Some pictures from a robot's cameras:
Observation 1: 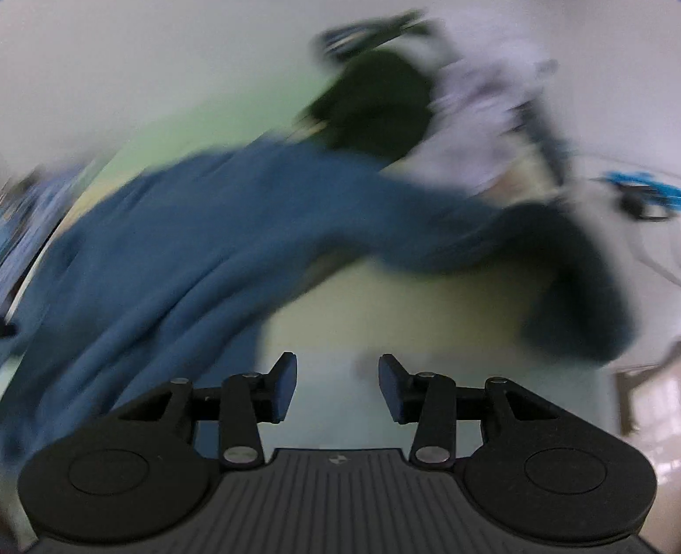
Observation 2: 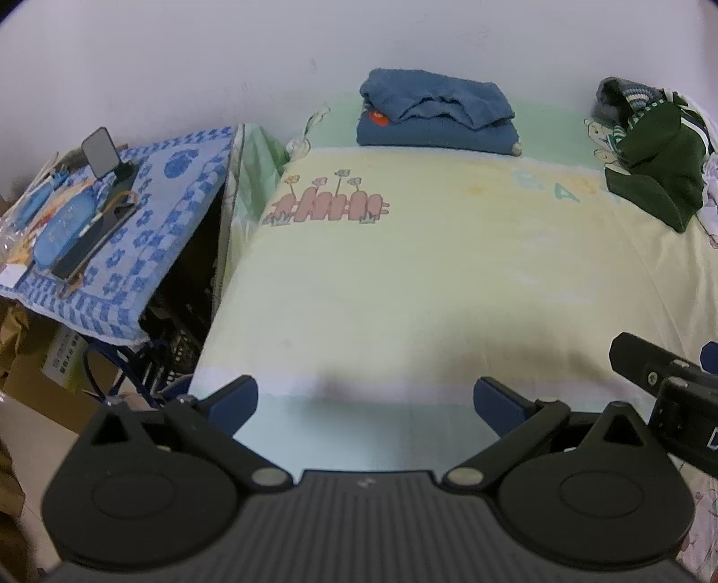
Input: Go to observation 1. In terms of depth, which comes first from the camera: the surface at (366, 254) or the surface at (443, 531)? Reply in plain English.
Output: Should be the surface at (443, 531).
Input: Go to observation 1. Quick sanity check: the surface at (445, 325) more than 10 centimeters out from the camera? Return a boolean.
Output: true
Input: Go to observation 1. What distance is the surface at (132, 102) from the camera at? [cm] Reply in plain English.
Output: The depth is 58.9 centimeters.
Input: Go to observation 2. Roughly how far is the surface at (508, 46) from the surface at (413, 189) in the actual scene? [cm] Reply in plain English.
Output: Somewhere around 39.0 centimeters.
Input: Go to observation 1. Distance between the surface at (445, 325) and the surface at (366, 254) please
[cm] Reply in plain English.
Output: About 9.2 centimeters, straight-line.
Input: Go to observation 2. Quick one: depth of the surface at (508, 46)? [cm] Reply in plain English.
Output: 42.8 centimeters or so.
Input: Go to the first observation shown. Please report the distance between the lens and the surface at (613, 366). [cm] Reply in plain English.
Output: Depth: 18.1 centimeters.
